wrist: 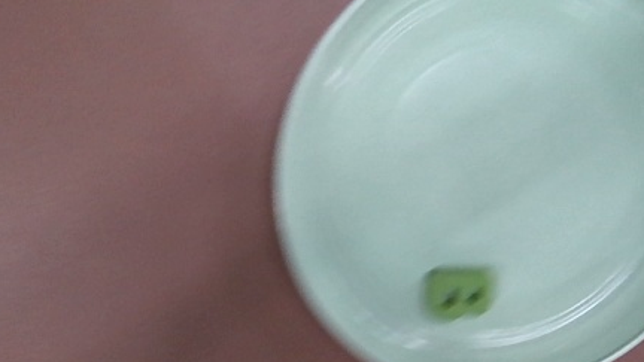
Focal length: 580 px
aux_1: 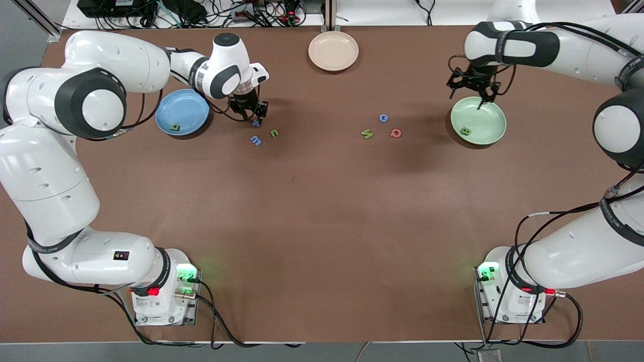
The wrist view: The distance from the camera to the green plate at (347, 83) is 24 cm.
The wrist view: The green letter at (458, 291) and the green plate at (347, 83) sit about 11 cm from each other.
